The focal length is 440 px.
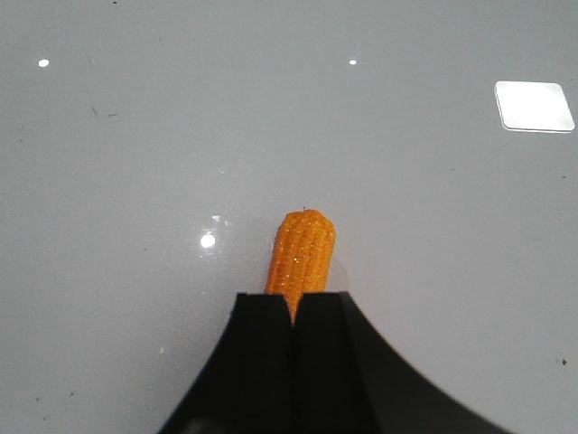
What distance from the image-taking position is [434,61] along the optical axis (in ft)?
1.668

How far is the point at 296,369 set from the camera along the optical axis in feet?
0.304

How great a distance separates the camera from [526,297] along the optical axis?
0.342 metres

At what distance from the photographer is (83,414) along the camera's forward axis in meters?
0.304

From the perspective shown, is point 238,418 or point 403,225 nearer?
point 238,418

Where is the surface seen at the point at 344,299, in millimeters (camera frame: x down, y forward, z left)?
(24, 116, -15)

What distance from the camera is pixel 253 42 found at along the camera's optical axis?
0.540 meters

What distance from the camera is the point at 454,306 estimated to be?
0.339 m

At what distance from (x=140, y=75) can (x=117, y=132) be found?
90 millimetres

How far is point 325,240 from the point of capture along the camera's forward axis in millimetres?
332

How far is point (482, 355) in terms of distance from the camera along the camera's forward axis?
317mm

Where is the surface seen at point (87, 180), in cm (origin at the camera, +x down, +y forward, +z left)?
(-2.5, 42.3, 18.8)

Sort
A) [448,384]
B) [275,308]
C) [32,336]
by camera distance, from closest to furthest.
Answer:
[275,308], [448,384], [32,336]

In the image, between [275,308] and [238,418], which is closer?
[238,418]

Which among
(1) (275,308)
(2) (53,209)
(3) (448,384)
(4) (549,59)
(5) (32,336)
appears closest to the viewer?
(1) (275,308)

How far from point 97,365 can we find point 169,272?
83 millimetres

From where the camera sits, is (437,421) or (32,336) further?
(32,336)

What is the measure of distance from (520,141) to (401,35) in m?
0.198

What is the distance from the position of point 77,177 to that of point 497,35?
1.617 ft

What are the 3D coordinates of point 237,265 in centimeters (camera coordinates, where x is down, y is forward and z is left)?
(4.8, 36.6, 4.0)

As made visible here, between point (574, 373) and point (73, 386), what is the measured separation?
34.8 centimetres

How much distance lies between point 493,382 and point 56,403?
30.0 cm

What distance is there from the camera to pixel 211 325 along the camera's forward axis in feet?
1.105
